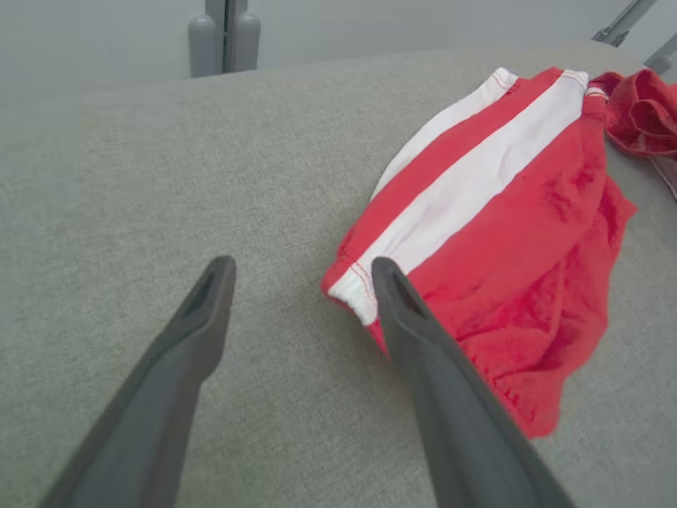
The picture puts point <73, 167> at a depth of 20.7 cm.
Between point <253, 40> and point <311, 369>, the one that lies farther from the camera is point <253, 40>.
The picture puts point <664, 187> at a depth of 34.7 cm.
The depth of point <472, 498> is 5.5 cm.
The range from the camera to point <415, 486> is 17.5 cm.
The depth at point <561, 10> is 83.0 cm.
